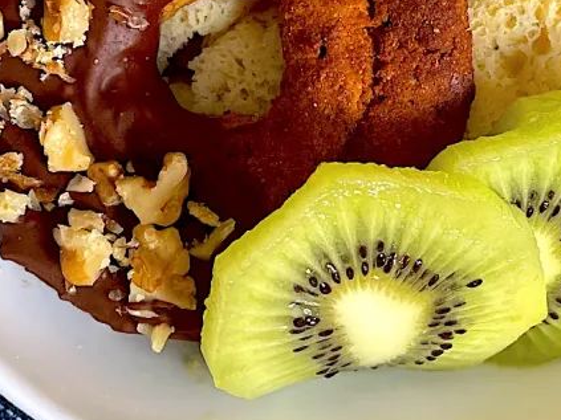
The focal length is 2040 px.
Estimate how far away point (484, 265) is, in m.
0.292
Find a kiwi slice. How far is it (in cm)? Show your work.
Position in the image: (370, 281)
Endpoints: (204, 317), (536, 247)
Size in the image = √((536 − 204)² + (317 − 247)²) = 339 px
True size ≈ 4.9 cm
Depth = focal length × true size / size in the image = 2040 × 4.9 / 339 = 29.5 cm
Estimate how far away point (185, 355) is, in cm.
32.0
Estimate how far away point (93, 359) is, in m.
0.316
